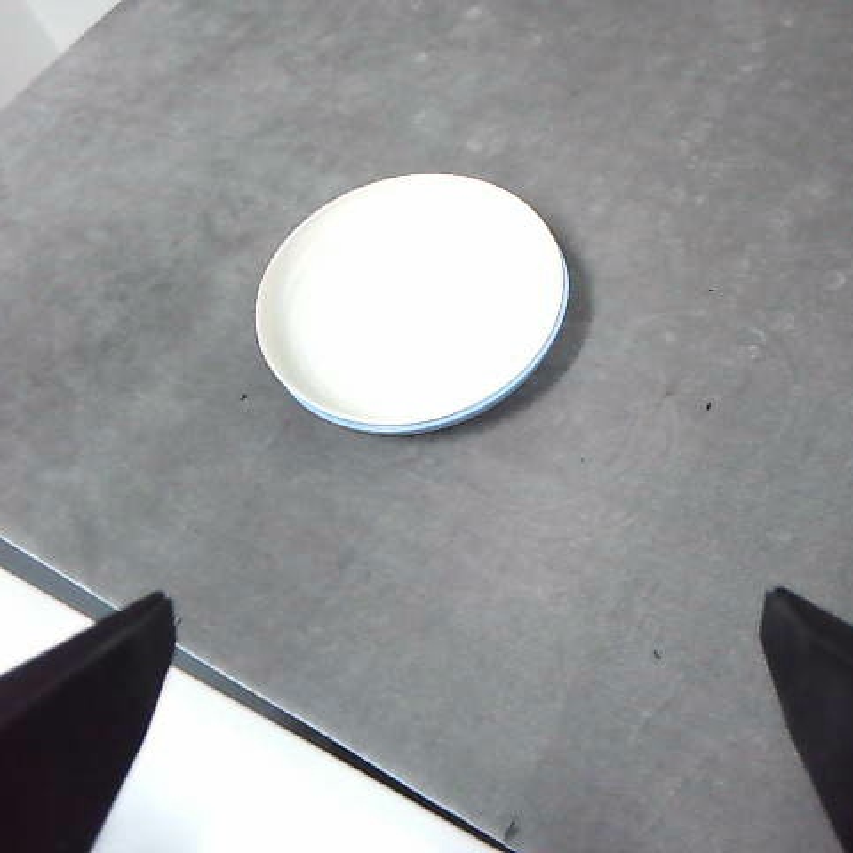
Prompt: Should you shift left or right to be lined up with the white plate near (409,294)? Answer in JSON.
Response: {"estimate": "left"}

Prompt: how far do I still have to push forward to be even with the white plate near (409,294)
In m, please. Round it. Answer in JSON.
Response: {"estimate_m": 0.43}

